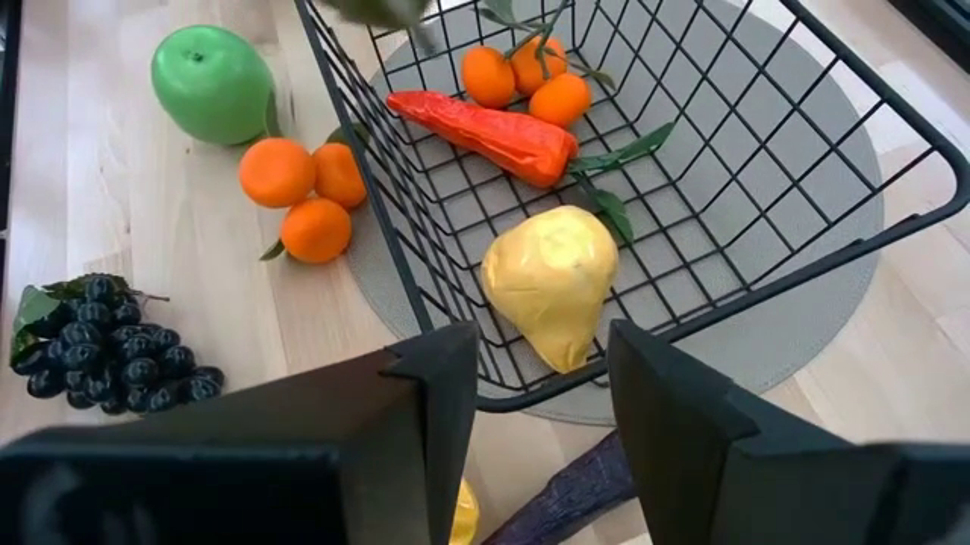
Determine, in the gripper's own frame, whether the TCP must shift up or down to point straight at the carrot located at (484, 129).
up
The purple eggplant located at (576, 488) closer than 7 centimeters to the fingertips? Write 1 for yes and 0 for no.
0
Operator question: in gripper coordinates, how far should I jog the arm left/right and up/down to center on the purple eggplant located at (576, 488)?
right by 3.5 centimeters, down by 12.6 centimeters
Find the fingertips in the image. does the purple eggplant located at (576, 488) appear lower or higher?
lower
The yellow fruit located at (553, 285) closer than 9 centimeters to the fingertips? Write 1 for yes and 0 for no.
0
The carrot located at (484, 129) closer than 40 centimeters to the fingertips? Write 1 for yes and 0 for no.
1
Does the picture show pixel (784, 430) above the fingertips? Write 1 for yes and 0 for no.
0
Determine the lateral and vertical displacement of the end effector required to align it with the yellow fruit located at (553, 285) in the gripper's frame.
right by 2.3 centimeters, down by 3.5 centimeters
